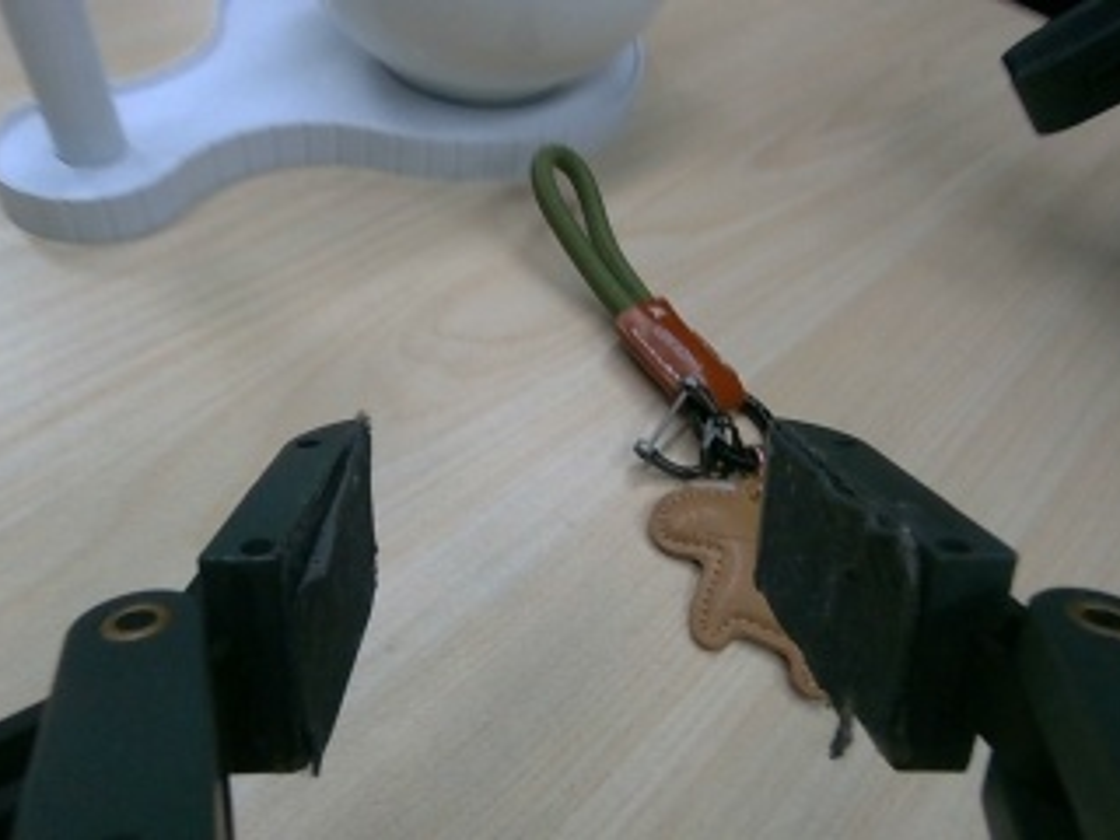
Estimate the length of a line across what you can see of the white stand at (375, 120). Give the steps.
Real size ≈ 20.2 cm
Edge pixels: (1, 120), (621, 120)
Size in pixels = 621 − 1 = 620 px
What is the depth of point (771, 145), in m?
0.304
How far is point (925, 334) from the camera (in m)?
0.249
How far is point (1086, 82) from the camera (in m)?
0.239
